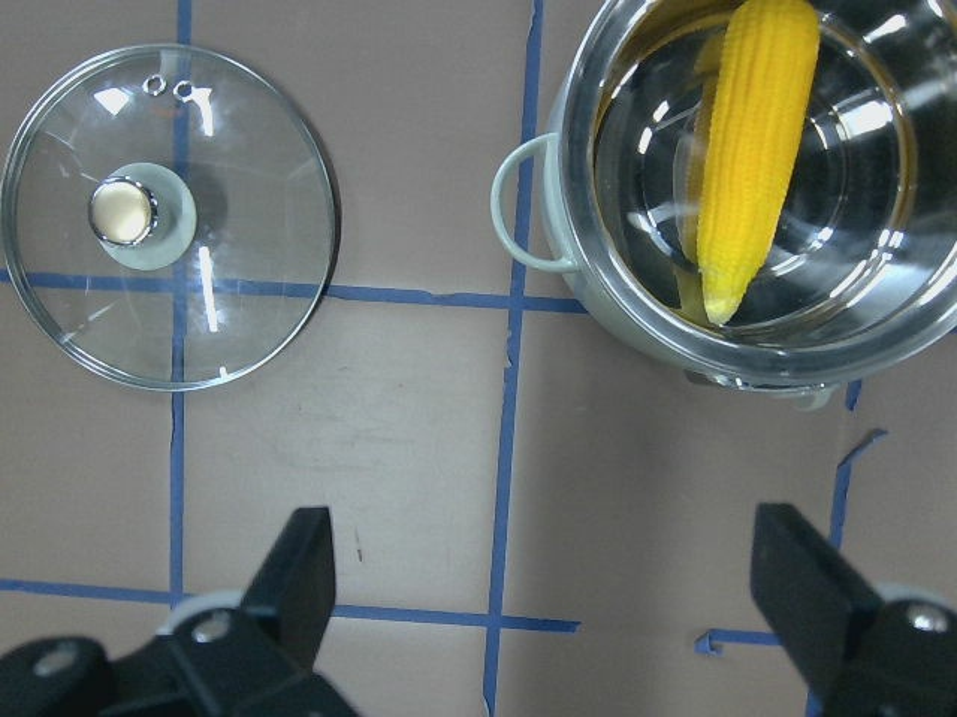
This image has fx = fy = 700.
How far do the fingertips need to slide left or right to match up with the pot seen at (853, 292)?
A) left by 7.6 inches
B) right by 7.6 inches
B
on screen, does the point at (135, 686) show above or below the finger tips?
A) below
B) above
A
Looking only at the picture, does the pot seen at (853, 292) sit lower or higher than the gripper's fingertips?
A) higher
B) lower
A
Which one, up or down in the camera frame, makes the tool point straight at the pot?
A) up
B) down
A
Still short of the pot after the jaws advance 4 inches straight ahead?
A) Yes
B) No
A
